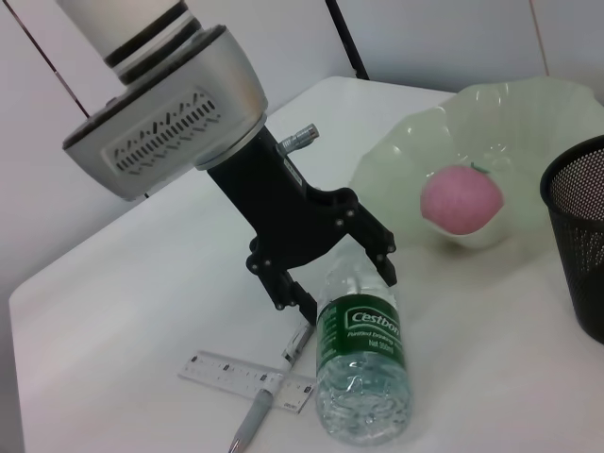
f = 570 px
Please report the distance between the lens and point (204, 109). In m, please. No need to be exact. 0.28 m
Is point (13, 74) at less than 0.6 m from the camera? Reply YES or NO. NO
